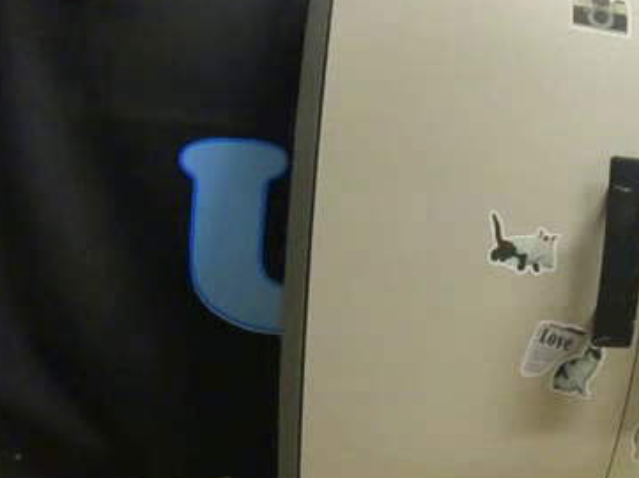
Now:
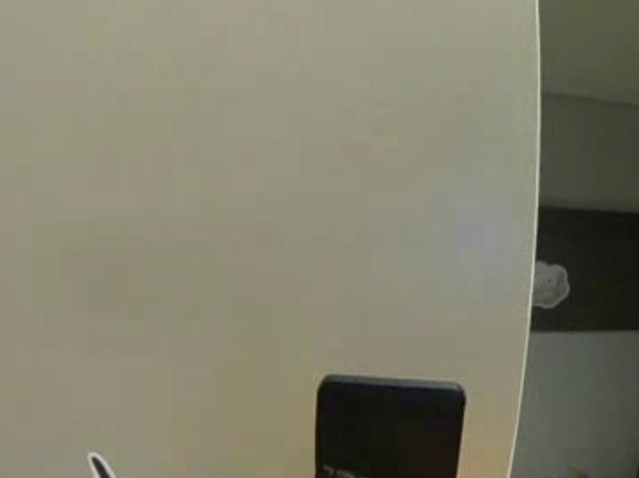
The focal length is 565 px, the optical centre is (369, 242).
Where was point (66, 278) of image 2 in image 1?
[492, 138]
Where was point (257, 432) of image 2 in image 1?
[570, 202]
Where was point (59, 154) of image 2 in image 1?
[487, 87]
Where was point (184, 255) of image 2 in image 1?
[545, 130]
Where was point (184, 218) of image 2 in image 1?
[544, 116]
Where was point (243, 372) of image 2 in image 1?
[566, 176]
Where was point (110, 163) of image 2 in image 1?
[512, 93]
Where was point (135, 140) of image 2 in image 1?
[522, 85]
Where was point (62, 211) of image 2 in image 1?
[490, 110]
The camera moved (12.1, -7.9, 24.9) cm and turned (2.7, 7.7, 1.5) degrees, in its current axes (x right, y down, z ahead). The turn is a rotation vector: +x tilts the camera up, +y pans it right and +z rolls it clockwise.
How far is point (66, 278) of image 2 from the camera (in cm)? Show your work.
Same point in image 1: (492, 138)
Lens distortion: too large to triangulate
Estimated depth ≈ 15.0 cm
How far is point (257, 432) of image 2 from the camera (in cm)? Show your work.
Same point in image 1: (570, 202)
Lens distortion: too large to triangulate
Estimated depth ≈ 15.1 cm
